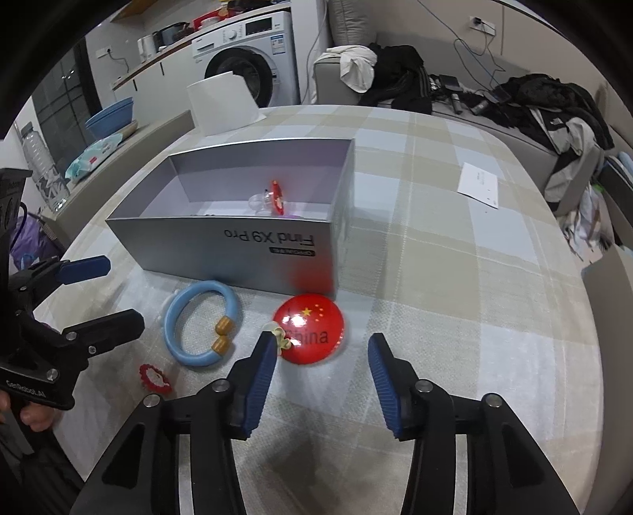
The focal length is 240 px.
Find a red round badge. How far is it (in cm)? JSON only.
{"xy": [311, 321], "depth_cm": 13.5}
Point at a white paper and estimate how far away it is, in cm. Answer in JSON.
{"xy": [478, 183], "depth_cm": 22.9}
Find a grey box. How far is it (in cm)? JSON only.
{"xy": [185, 222], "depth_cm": 11.6}
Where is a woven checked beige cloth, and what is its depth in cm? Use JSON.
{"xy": [473, 292], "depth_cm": 14.7}
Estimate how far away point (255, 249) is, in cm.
12.1
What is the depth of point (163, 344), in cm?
13.7
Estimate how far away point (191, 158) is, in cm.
18.6
